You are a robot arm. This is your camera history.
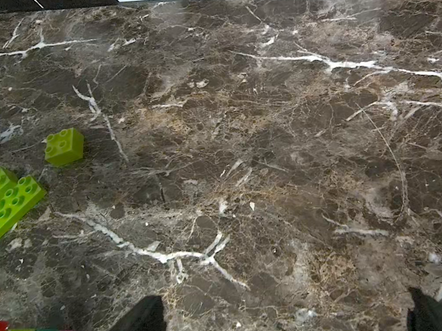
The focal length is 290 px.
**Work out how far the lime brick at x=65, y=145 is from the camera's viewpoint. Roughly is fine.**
The depth is 38 cm.

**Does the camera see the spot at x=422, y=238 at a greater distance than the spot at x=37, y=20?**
no

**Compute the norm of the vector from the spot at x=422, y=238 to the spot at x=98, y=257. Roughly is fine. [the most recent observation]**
roughly 31 cm

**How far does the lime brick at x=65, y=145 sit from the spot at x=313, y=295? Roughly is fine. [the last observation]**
About 31 cm.

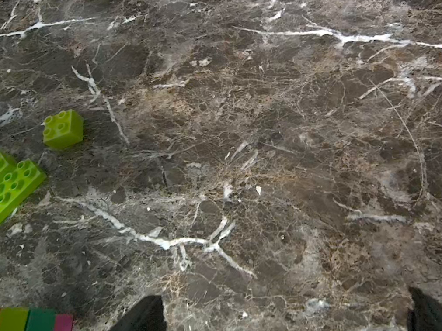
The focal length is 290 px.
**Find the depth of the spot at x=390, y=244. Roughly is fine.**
The depth is 22 cm.

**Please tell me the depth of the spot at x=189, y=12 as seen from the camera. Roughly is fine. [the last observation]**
Maybe 42 cm.

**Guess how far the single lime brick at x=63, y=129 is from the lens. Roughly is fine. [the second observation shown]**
It's roughly 37 cm from the lens.

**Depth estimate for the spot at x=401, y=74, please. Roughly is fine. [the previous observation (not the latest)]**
Its depth is about 31 cm.

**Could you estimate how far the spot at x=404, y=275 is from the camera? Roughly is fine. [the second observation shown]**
The camera is 21 cm from the spot at x=404, y=275.

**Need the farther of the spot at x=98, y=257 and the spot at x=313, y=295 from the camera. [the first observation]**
The spot at x=98, y=257 is farther.

